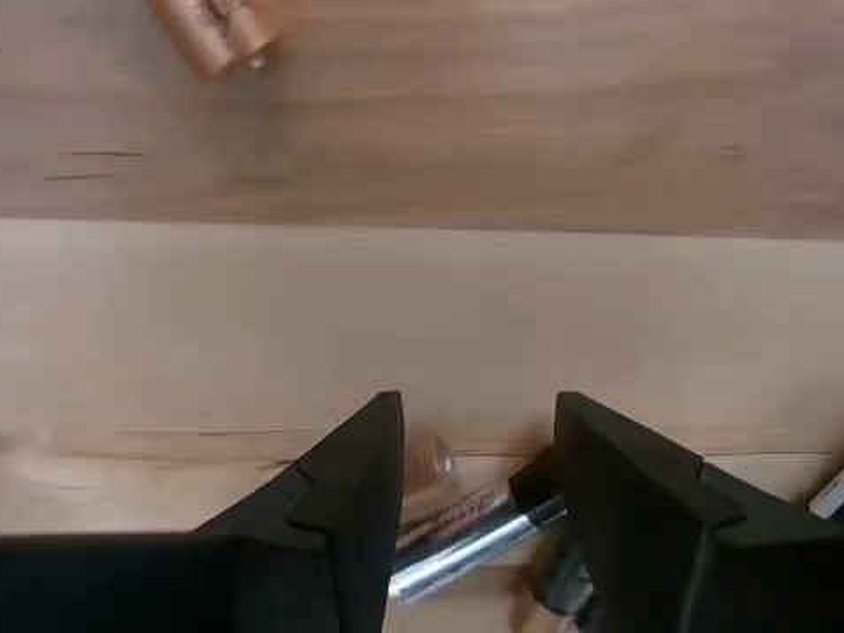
The battery near <468, 538> — how much sideways and how much up or down to line up? Answer in a sentence.
Answer:
In the wrist camera view, aligning the jaws with the battery near <468, 538> takes a move of 0 cm to the left and 3 cm down.
